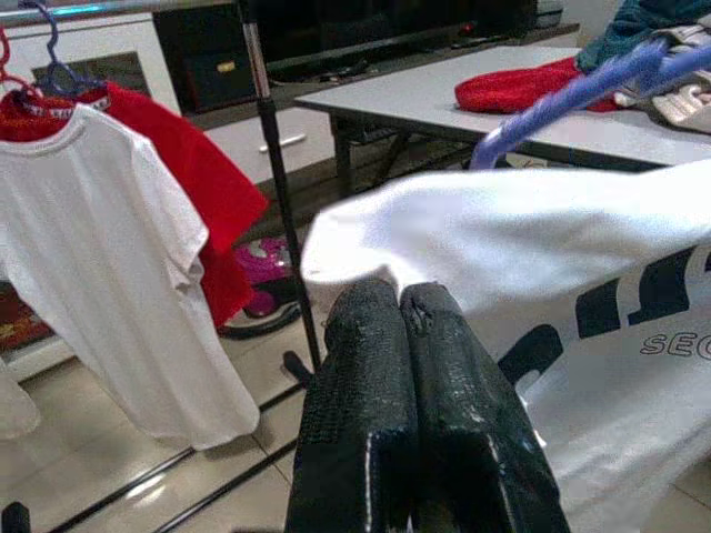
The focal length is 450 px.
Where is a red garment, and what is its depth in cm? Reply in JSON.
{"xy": [226, 199], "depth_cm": 61.3}
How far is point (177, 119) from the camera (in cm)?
56.1
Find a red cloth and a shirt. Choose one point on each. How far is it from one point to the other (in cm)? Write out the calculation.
Red cloth: pixel (507, 91), depth ≈ 63.3 cm
Shirt: pixel (102, 238), depth ≈ 63.0 cm
Difference across the image ≈ 60.8 cm
Depth difference = 63.3 − 63.0 = 0.3 cm
Straight-line distance = √(difference across the image² + depth difference²) = √(60.8² + 0.3²) = 60.8 cm
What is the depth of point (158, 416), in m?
0.871
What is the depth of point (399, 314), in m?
0.079
